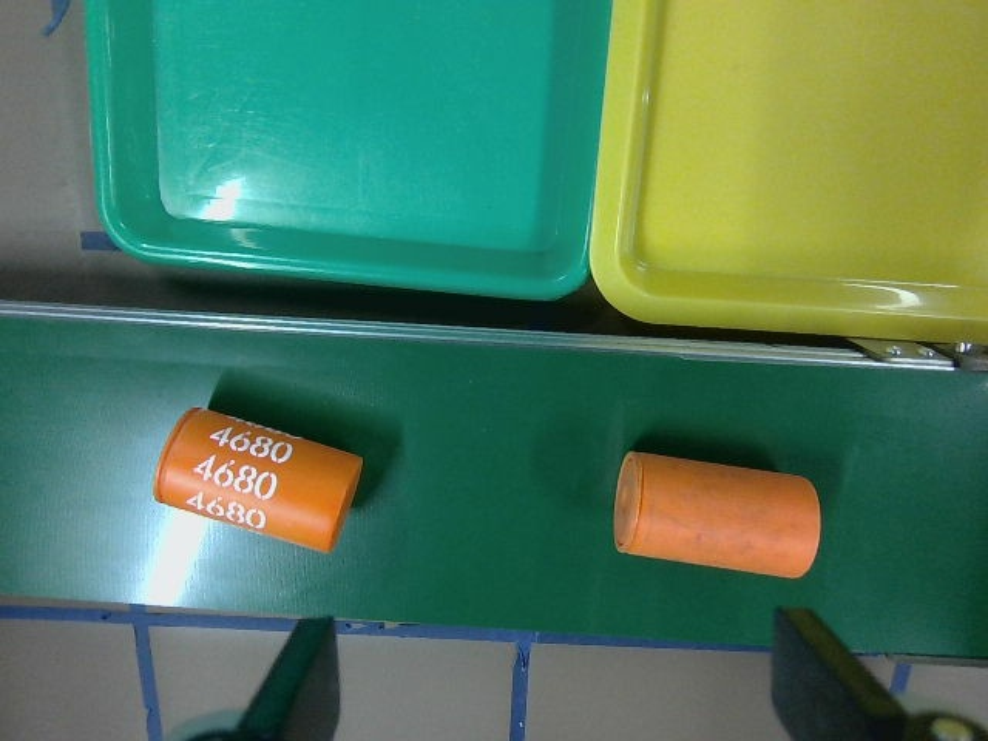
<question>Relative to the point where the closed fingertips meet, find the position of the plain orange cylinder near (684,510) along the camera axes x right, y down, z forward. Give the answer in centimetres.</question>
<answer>7.0, 0.3, 15.2</answer>
